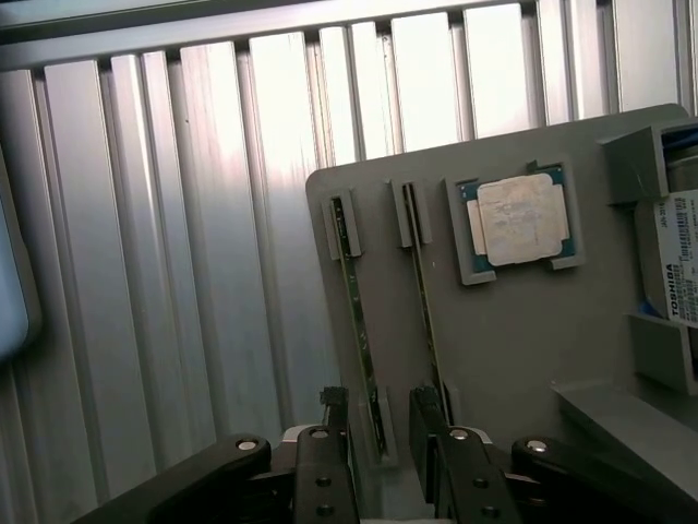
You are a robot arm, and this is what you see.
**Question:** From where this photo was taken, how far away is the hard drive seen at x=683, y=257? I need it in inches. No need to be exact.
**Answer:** I'd say 8 in.

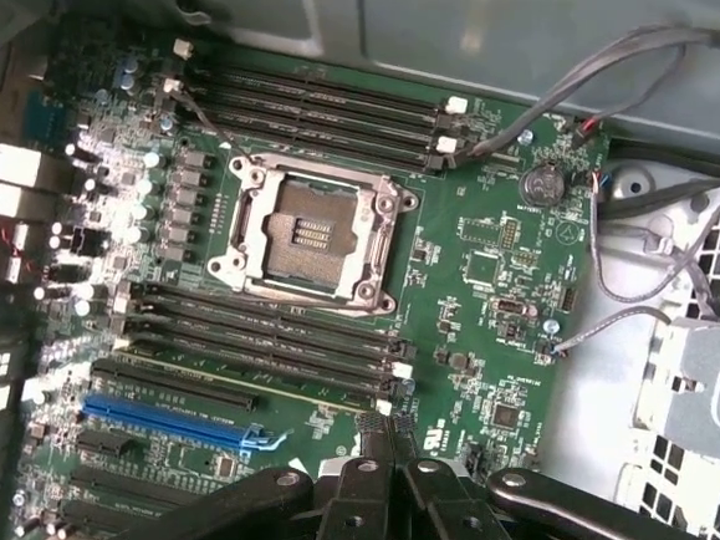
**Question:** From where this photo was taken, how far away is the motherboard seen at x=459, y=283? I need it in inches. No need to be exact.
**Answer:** I'd say 10 in.

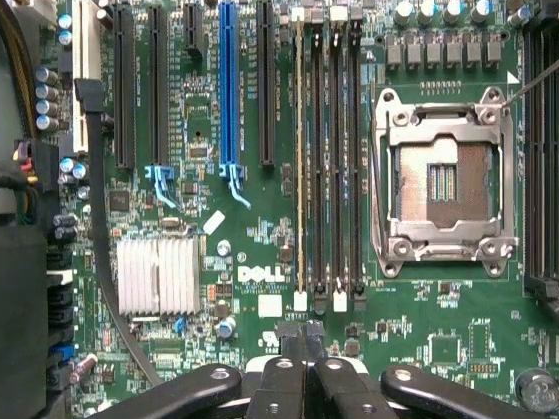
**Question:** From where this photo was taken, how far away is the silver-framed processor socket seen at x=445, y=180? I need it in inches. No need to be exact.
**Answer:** I'd say 8 in.

